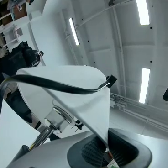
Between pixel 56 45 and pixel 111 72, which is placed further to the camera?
pixel 56 45

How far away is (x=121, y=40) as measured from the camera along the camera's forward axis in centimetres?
186.7

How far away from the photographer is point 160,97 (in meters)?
1.49

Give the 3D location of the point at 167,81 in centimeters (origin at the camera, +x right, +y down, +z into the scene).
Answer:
(255.1, -17.9, 116.3)

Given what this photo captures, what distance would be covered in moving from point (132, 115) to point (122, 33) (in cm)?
305.1

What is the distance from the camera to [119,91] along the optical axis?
9.369 ft

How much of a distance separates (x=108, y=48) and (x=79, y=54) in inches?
72.72

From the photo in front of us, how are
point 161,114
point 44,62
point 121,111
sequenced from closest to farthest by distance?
point 161,114, point 121,111, point 44,62

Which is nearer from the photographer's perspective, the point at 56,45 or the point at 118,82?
the point at 118,82

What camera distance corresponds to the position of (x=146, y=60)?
156.3 centimetres

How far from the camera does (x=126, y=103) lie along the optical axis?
8.251ft

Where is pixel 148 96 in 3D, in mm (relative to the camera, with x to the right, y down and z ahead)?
(2477, 423, 1904)

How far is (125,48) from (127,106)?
2453mm

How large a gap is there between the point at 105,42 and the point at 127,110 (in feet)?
9.54

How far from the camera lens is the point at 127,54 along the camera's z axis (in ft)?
6.60

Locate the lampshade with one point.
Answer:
(89,97)

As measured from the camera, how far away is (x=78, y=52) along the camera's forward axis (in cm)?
381.6

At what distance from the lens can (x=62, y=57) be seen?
3.79 metres
